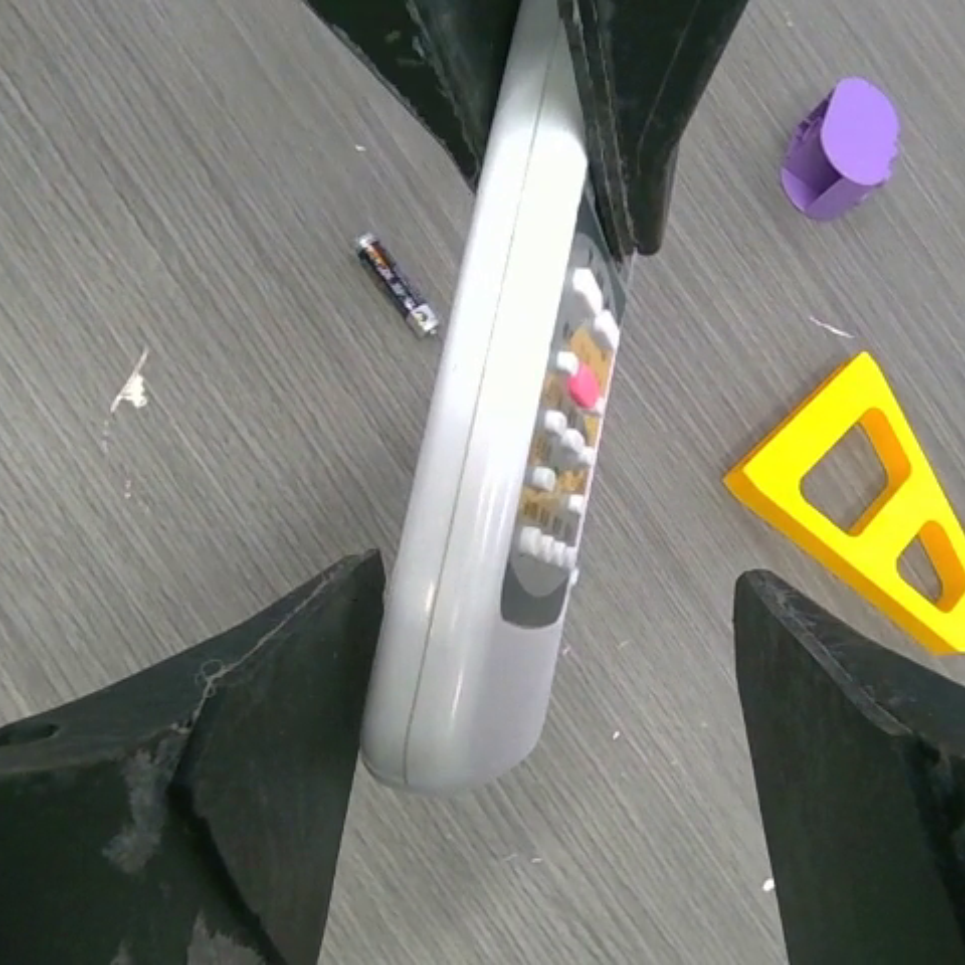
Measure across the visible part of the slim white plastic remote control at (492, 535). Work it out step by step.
Real size ≈ 9.7 cm
Edges: (435, 793), (582, 130)
Size in pixels = √((582 - 435)² + (793 - 130)²) = 679 px
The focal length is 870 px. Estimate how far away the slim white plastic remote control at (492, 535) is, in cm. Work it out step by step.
Distance = focal length × real size / size in pixels = 870 × 9.7 / 679 = 12.4 cm
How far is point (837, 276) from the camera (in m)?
0.415
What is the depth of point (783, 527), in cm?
35.5
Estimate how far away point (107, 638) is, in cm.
25.3
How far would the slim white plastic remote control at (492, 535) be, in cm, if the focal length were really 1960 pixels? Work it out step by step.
Distance = focal length × real size / size in pixels = 1960 × 9.7 / 679 = 28.0 cm
